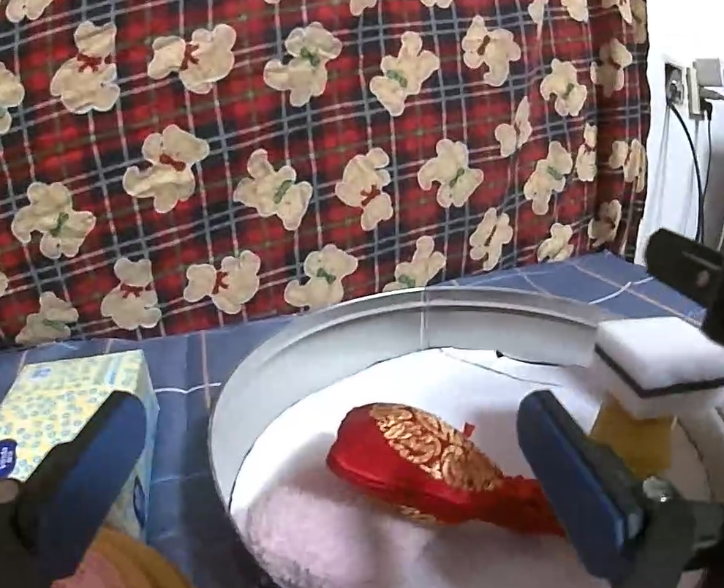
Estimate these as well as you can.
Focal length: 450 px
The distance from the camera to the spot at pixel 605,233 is 21.8 inches.
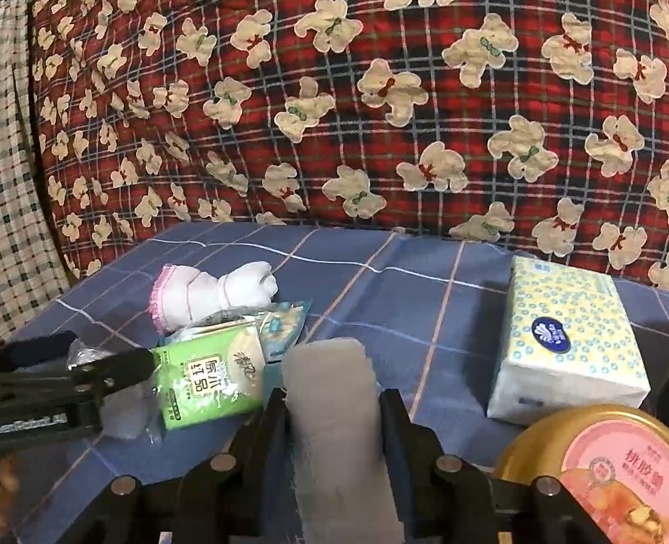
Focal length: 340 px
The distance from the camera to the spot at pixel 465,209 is 13.9 inches.
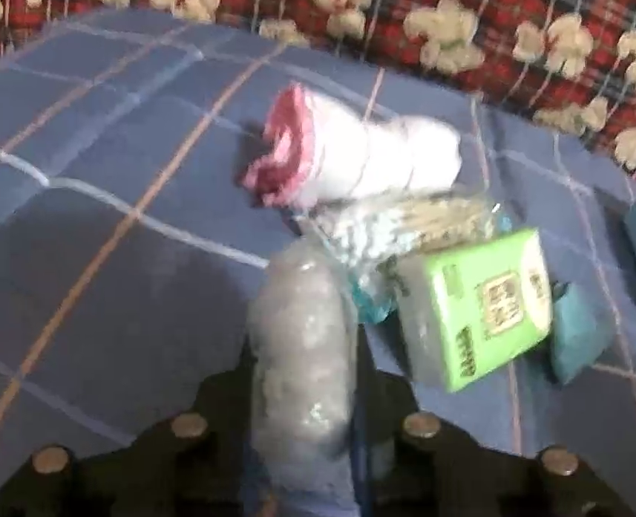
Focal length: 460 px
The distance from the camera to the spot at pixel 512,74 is 14.1 inches.
